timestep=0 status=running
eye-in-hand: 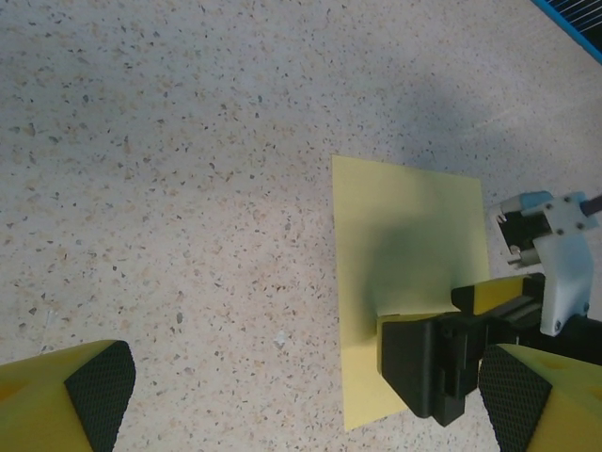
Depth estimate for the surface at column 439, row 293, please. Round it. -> 0.31 m
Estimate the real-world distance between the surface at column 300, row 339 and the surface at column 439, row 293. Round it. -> 0.14 m
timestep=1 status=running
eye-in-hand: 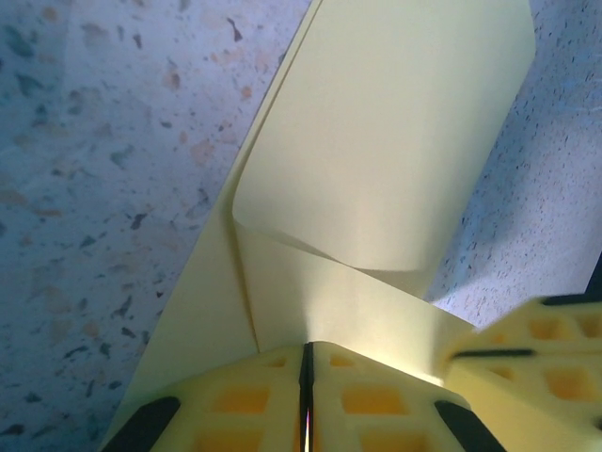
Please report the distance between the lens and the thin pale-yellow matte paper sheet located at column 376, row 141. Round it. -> 0.09 m
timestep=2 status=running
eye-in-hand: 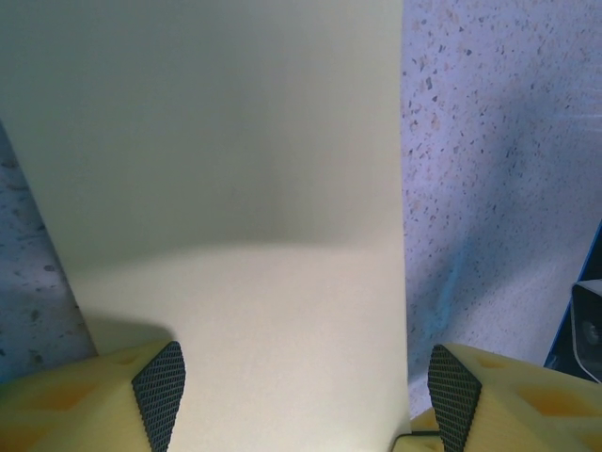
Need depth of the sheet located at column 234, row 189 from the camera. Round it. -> 0.09 m
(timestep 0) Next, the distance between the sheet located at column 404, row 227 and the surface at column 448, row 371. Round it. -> 0.12 m
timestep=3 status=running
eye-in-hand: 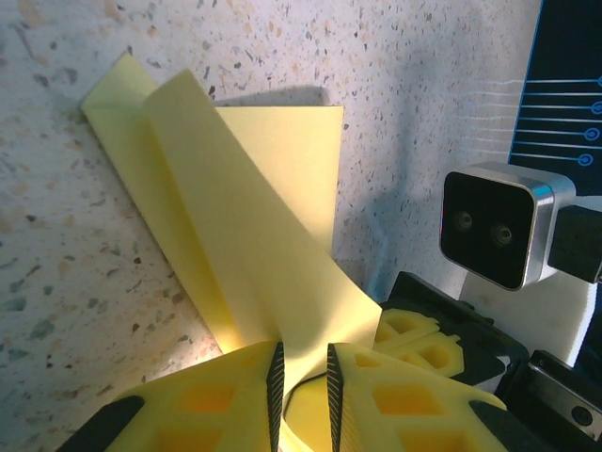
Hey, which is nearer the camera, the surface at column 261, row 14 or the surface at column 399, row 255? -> the surface at column 261, row 14
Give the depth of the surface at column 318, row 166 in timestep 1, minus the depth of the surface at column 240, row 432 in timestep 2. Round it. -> -0.04 m
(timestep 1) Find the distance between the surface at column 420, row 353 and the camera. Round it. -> 0.13 m
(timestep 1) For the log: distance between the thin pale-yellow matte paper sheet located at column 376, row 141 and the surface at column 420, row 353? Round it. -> 0.08 m
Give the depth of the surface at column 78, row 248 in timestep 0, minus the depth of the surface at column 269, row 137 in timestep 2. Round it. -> 0.08 m
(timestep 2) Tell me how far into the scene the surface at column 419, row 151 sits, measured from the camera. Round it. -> 0.14 m
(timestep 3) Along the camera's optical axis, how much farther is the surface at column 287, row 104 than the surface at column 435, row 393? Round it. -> 0.04 m
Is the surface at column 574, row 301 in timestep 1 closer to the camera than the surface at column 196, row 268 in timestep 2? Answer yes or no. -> no
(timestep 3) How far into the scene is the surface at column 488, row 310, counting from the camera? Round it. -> 0.16 m
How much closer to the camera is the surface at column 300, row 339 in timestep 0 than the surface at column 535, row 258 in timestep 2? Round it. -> 0.08 m
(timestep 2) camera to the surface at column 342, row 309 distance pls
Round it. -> 0.14 m
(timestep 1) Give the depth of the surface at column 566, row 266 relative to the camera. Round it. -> 0.34 m
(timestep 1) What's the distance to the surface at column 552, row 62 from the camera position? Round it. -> 0.15 m
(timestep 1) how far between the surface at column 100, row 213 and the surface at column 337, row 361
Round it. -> 0.05 m
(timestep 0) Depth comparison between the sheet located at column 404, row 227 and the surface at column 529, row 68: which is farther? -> the surface at column 529, row 68
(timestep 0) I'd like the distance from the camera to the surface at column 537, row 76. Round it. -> 0.47 m
